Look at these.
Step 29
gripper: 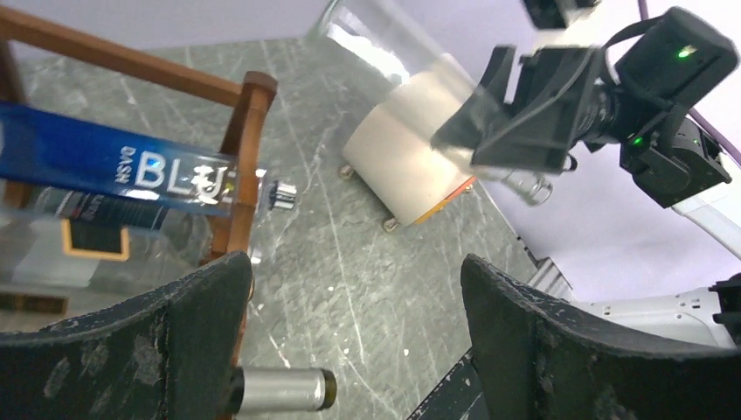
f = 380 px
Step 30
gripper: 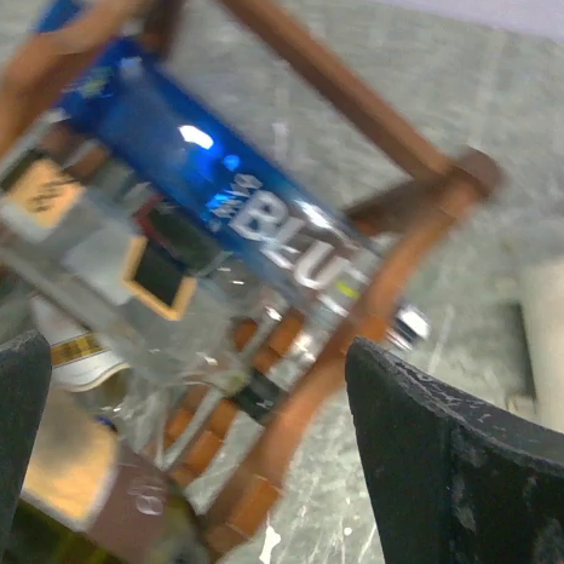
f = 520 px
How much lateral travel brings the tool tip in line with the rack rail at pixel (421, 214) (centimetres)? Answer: right 11.8
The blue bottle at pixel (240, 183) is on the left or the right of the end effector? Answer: right
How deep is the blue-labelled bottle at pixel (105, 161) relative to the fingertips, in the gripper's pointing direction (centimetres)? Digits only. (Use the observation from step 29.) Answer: 14.8
